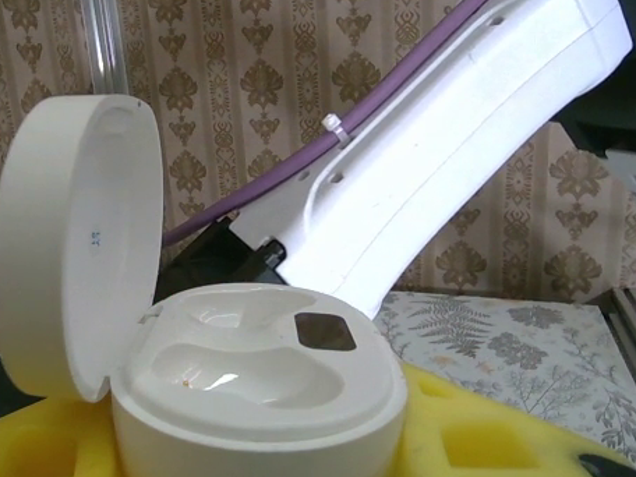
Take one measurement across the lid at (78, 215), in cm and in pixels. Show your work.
True size ≈ 3.6 cm
Endpoints: (60, 396), (90, 96)
Apparent size = sqrt((90 - 60)^2 + (396 - 96)^2) = 301 px
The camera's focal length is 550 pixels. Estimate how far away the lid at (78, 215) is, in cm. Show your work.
Distance = focal length * true size / apparent size = 550 * 3.6 / 301 = 6.6 cm
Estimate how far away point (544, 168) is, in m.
0.70
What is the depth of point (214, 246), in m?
0.23
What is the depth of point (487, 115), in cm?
22.1
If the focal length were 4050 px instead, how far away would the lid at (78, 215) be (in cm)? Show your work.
Distance = focal length * true size / apparent size = 4050 * 3.6 / 301 = 48.4 cm
